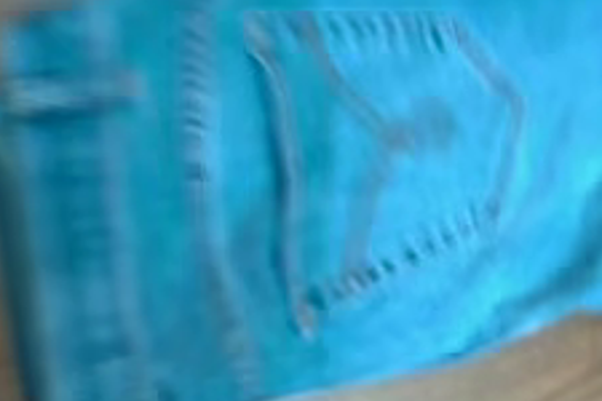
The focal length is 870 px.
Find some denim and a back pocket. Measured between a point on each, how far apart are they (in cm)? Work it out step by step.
Denim: pixel (351, 153), depth: about 43.1 cm
Back pocket: pixel (394, 97), depth: about 44.1 cm
Gap in the image plane: about 3.5 cm
Depth gap = 44.1 - 43.1 = 1.0 cm
Total distance = sqrt(gap in the image plane^2 + depth gap^2) = sqrt(3.5^2 + 1.0^2) = 3.6 cm
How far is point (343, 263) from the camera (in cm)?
42.1
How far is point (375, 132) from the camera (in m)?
0.44
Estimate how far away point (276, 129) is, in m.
0.42
